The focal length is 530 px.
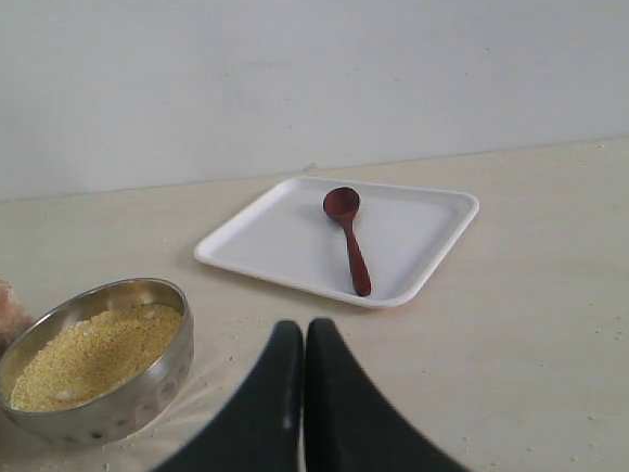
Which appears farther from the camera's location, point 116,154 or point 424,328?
point 116,154

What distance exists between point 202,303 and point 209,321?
1.27 inches

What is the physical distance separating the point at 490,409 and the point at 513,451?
3.2 centimetres

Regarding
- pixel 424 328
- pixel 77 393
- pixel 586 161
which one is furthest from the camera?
pixel 586 161

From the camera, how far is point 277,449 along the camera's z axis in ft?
0.231

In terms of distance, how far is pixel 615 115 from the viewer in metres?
0.605

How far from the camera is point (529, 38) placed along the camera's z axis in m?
0.577

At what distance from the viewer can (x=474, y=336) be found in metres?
0.403

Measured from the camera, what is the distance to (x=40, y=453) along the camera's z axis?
15.53 inches

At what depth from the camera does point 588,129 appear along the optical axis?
0.621 meters

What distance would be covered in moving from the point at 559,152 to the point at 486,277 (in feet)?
0.813

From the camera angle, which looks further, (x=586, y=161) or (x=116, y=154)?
(x=116, y=154)

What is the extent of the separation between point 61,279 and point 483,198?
47.6 cm

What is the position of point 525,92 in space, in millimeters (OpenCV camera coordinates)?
(240, -163, 611)

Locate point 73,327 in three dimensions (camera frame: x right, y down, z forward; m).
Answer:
(-0.194, 0.073, 0.434)

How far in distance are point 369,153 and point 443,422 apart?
41.2 centimetres

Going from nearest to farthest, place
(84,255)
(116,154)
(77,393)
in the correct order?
(77,393)
(84,255)
(116,154)

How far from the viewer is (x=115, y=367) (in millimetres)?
405

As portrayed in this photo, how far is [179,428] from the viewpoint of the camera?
387 mm

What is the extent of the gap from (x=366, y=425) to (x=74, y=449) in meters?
0.349

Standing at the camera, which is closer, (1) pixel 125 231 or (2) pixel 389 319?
(2) pixel 389 319

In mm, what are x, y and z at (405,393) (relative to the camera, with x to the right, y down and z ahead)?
(62, 107, 372)

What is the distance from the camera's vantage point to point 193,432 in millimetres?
381
